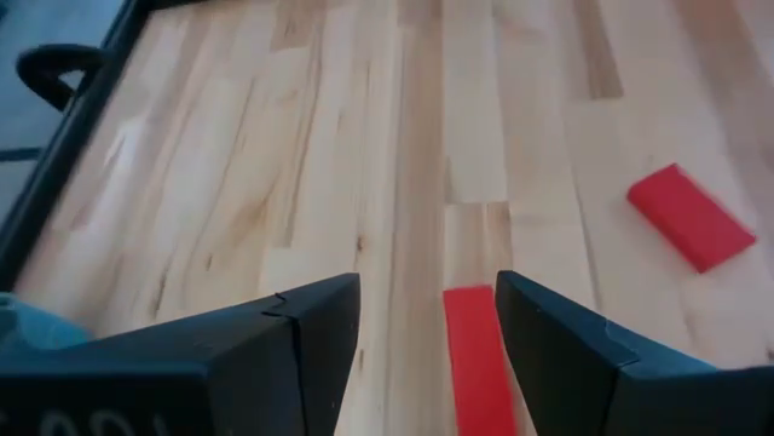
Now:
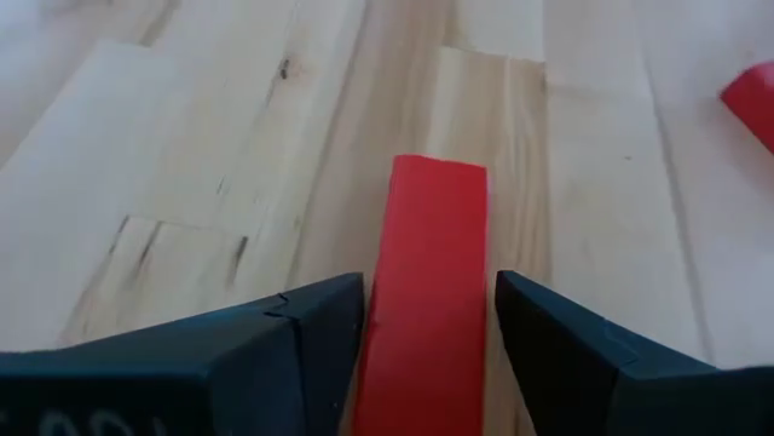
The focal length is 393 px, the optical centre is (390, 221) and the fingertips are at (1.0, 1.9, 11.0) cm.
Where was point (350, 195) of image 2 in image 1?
[408, 319]
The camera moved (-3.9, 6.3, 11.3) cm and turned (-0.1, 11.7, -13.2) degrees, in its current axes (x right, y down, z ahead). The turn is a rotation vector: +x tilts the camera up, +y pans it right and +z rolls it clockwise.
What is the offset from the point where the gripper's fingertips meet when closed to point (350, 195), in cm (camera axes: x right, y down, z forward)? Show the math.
In image 1: (408, 319)
Lens distortion: small
Corrected for the turn = (408, 319) rotated by (0.1, -11.7, 13.2) degrees = (305, 312)
Disparity in y = 312 - 195 = 117 px
Pixels from centre = 312 - 221 = 91 px
Depth = (focal length · move down - pixels from centre · move ahead) / disparity = (393 · 6.3 - 91 · 11.3) / 117 = (2475.9 - 1028.3) / 117 = 1447.6 / 117 = 12.4 cm
Right of the camera = (x - centre x) · depth / focal length = (350 - 390) · 12.4 / 393 = -1.3 cm
Down from the camera = (y - centre y) · depth / focal length = (195 - 221) · 12.4 / 393 = -0.8 cm
Offset = (right, down, depth) - fingertips = (-1.3, -0.8, 12.4) - (1.0, 1.9, 11.0) = (-2.3, -2.7, 1.4) cm
Between the fingers? no
